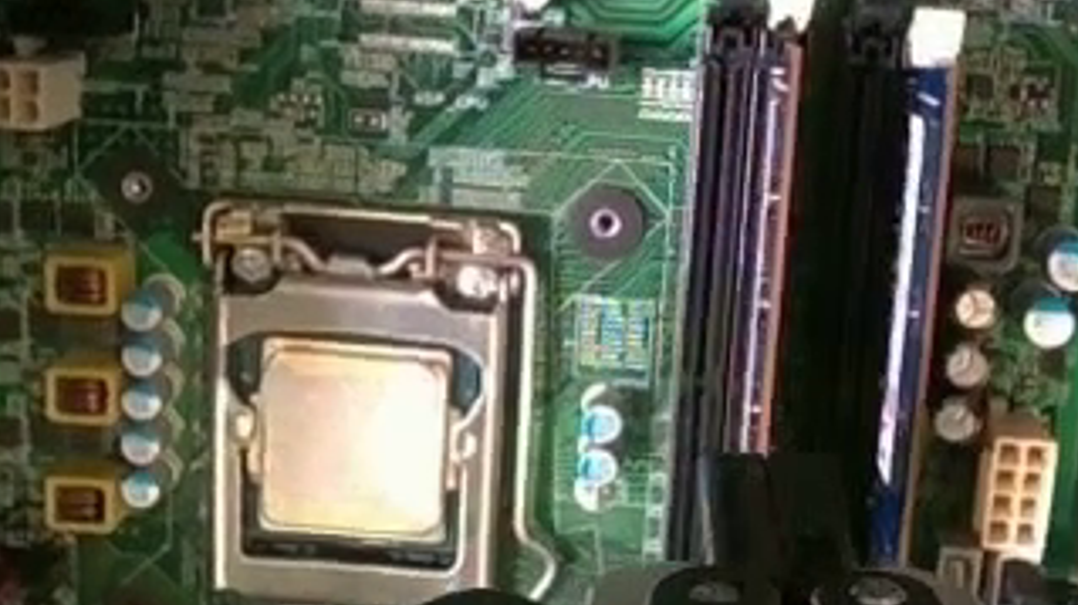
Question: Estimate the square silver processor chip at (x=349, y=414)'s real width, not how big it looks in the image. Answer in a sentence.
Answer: I'd say 3 cm.

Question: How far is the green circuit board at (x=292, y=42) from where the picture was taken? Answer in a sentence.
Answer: It's roughly 21 cm from the lens.

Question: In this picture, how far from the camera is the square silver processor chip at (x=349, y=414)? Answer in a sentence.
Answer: I'd say 21 cm.

